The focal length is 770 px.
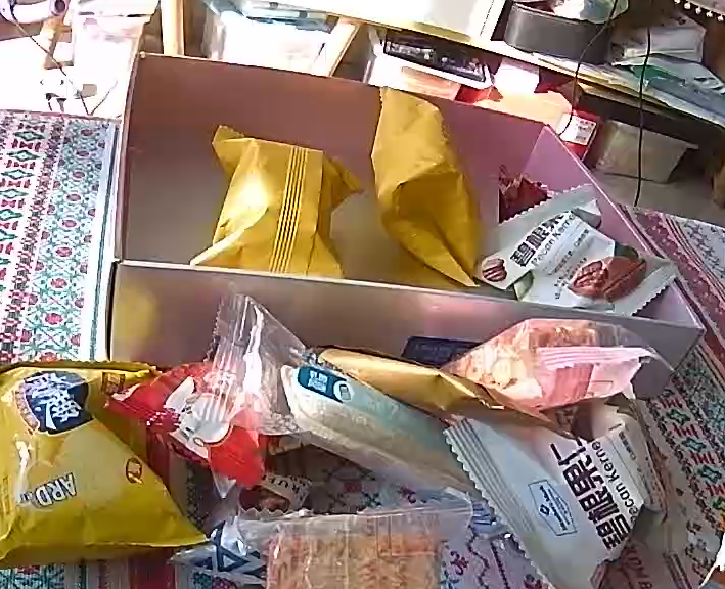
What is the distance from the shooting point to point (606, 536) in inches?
8.53

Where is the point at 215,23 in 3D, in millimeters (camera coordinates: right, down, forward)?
(-239, -459, 1202)

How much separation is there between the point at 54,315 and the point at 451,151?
18.8 centimetres

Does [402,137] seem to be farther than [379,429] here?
Yes

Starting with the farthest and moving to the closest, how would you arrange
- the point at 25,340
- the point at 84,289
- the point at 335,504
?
the point at 84,289 > the point at 25,340 > the point at 335,504

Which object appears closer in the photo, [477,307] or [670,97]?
[477,307]

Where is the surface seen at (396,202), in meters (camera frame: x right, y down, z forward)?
(0.015, -0.040, 0.331)

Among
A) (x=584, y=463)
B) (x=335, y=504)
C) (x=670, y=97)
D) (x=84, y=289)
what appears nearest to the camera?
(x=584, y=463)

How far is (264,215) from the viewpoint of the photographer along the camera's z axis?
286 millimetres

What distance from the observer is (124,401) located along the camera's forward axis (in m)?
0.218

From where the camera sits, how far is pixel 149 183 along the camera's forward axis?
35.9 centimetres

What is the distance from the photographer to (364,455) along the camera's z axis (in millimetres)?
220

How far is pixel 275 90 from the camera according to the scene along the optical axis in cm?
40.9

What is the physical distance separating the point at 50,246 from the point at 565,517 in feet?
0.766

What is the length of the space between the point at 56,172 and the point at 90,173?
17mm

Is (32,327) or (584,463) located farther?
(32,327)

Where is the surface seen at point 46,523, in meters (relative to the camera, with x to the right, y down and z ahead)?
(-0.083, 0.058, 0.181)

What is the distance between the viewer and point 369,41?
4.052 feet

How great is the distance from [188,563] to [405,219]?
0.640ft

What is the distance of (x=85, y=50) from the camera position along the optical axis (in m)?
1.142

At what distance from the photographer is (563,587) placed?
222 millimetres

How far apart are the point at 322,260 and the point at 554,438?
110 mm
